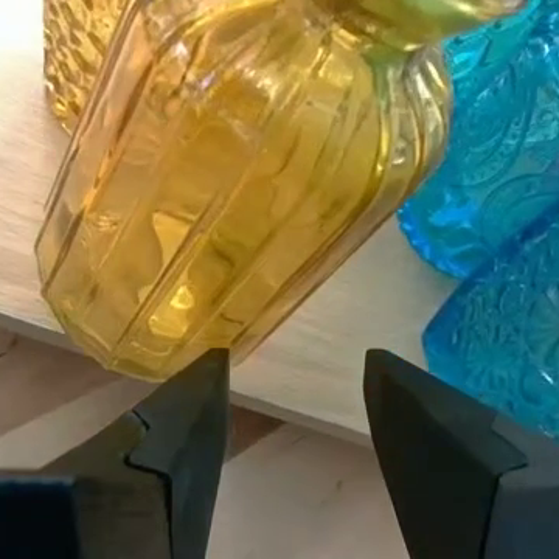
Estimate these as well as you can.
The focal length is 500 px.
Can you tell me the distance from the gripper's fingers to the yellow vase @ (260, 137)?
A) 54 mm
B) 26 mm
A
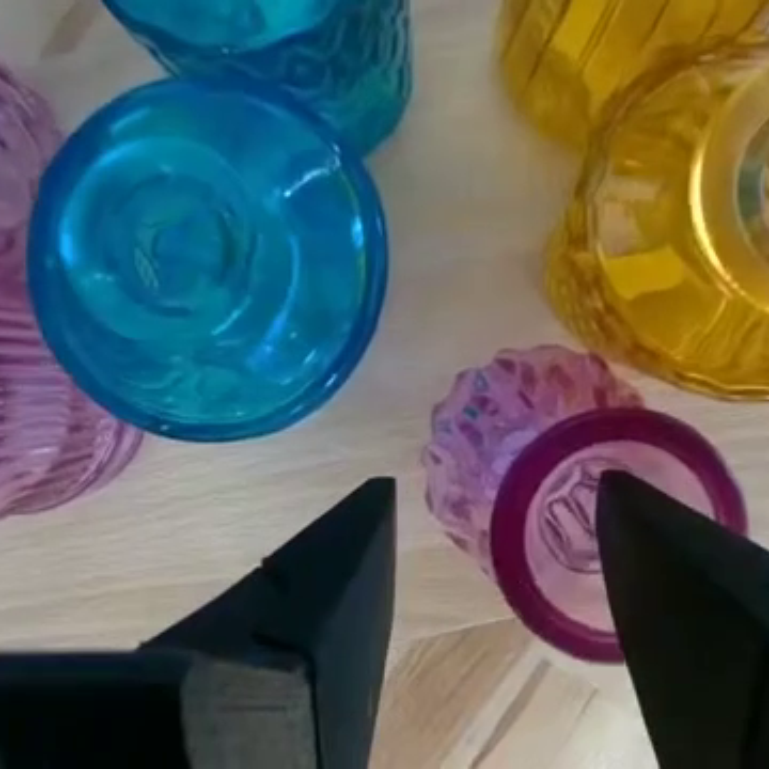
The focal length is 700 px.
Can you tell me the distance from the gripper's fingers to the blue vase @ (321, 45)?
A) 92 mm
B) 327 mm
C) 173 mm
A
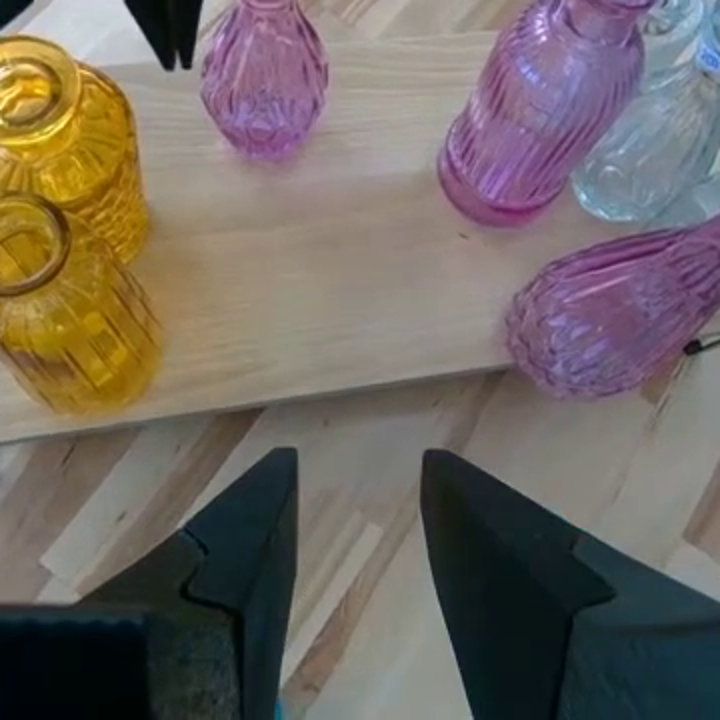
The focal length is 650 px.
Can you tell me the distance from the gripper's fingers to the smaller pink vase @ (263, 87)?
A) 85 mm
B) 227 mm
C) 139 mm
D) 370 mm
B
